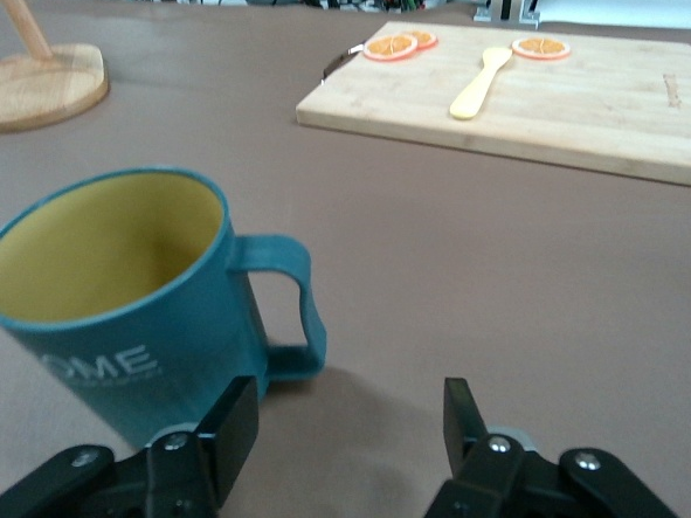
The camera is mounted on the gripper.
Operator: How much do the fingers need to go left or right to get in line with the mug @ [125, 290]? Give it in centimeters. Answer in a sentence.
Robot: With respect to the gripper tips, the lateral displacement of the mug @ [125, 290] is 10.6 cm left.
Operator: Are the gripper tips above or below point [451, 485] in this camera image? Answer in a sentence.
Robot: In the camera image, the gripper tips are above point [451, 485].
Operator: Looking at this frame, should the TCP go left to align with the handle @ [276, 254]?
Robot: yes
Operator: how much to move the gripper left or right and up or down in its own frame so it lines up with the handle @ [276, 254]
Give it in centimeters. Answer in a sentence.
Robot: The alignment correction needed for the handle @ [276, 254] in gripper coordinates is 2.6 cm left and 5.8 cm up.
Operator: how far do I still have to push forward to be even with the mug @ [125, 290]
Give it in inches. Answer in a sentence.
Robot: The gripper's remaining advance to be level with the mug @ [125, 290] is 1.8 in.
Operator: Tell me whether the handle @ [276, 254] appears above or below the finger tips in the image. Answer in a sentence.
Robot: The handle @ [276, 254] appears above the finger tips in the image.
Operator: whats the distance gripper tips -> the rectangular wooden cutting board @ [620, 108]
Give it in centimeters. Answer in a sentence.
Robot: Distance from the claw tips to the rectangular wooden cutting board @ [620, 108] is estimated at 33.9 cm.
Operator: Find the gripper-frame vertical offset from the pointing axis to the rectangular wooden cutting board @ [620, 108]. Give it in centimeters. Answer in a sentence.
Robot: The up/down offset of the rectangular wooden cutting board @ [620, 108] from the tool axis, in the gripper's frame, is 15.4 cm up.
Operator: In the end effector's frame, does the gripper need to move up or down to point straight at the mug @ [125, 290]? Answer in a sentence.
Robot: For pointing at the mug @ [125, 290], the required vertical shift in the gripper's frame is up.
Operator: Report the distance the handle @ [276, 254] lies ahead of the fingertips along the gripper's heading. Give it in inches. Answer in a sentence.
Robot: The forward distance from the fingertips along the tool axis to the handle @ [276, 254] is 0.2 in.
